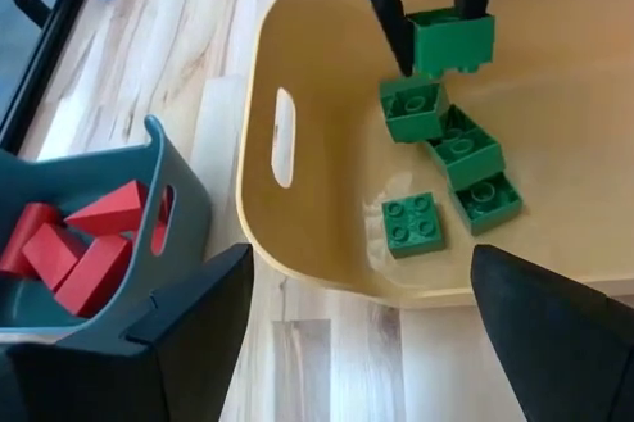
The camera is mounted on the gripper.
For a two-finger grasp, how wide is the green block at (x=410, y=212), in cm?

~3.2 centimeters

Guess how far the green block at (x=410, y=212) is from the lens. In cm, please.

~25.8 centimeters

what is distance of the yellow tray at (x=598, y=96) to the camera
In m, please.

~0.270 meters

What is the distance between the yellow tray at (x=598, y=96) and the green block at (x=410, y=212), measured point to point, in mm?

~147 millimeters

